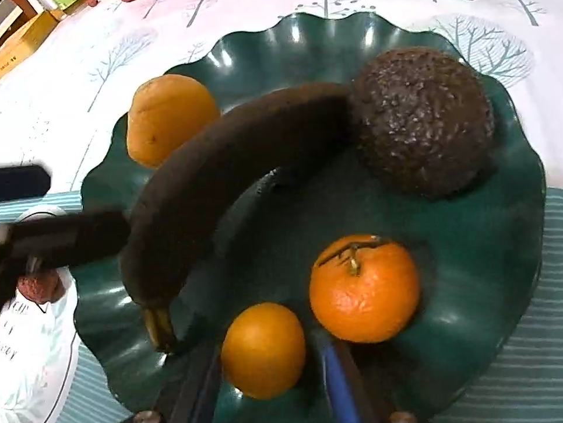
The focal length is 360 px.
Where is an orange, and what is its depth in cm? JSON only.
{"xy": [363, 280], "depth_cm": 11.0}
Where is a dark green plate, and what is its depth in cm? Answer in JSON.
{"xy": [476, 243], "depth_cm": 12.1}
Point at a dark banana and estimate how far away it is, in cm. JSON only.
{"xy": [288, 127], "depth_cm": 13.8}
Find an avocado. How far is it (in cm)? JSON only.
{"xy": [421, 116], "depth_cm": 10.6}
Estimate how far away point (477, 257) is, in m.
0.119
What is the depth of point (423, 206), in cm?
14.0
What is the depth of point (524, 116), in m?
0.145
